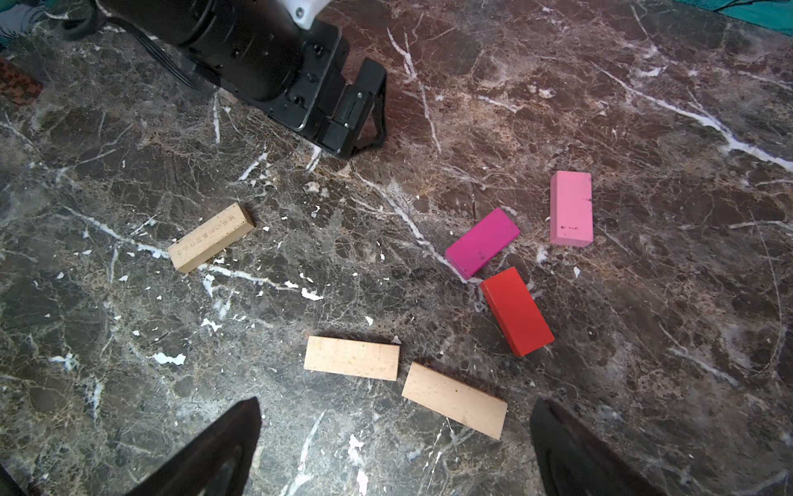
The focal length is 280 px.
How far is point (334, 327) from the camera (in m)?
0.24
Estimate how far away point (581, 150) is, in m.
0.27
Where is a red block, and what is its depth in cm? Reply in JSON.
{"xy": [517, 311], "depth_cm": 22.1}
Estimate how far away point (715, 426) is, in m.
0.20
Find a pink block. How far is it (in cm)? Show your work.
Location: (571, 208)
Endpoints: (571, 171), (571, 246)
Span in the image = 246 − 171 = 75 px
True span ≈ 6.3 cm
Depth = focal length × true span / span in the image = 280 × 6.3 / 75 = 23.5 cm
